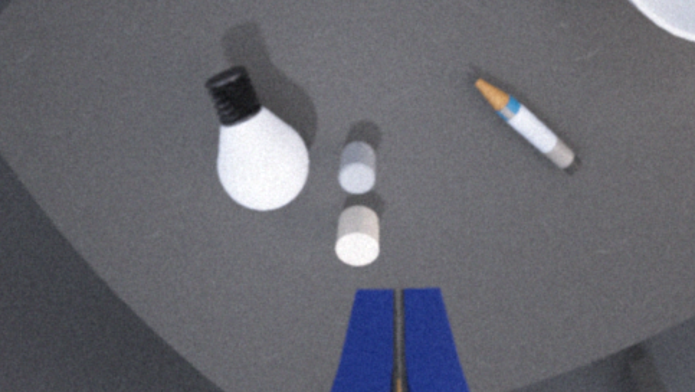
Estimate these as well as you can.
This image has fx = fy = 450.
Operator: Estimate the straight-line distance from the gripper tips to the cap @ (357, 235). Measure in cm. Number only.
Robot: 18.4
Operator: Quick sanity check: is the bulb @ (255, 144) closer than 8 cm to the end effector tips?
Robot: no
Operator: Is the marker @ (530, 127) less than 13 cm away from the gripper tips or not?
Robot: no
